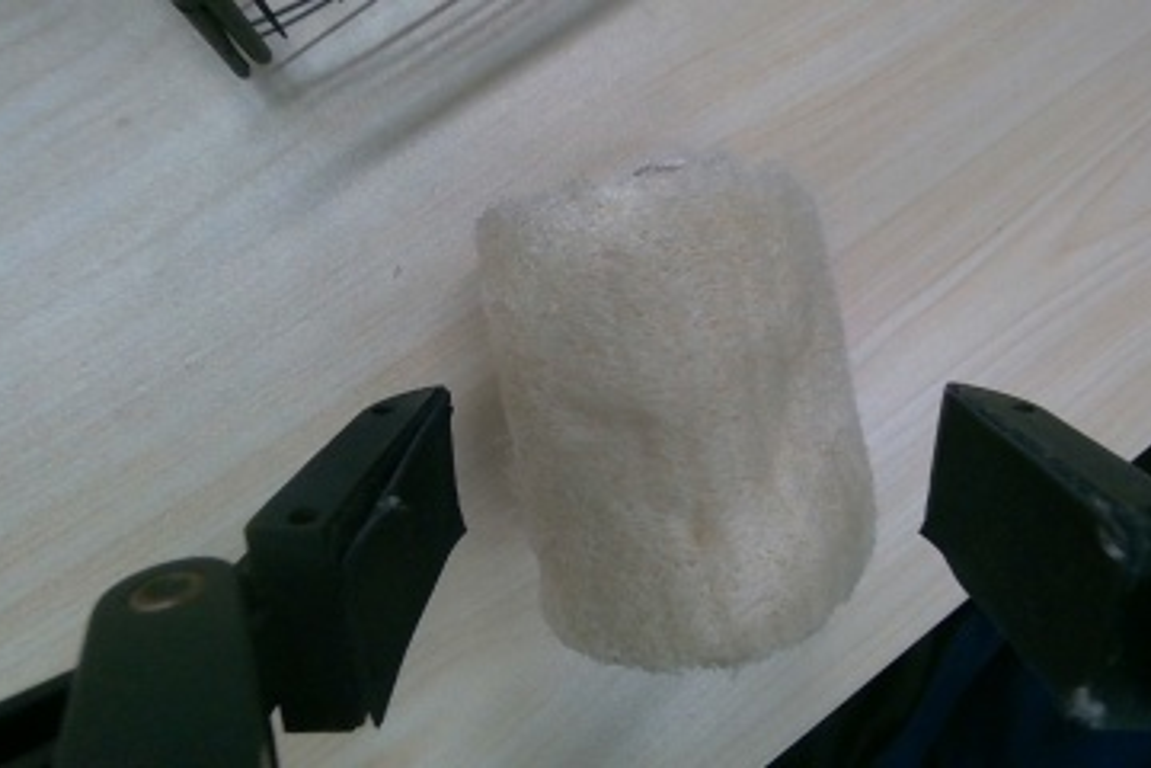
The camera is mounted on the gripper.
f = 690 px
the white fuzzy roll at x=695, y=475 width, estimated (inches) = 2
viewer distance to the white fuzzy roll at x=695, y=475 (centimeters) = 10
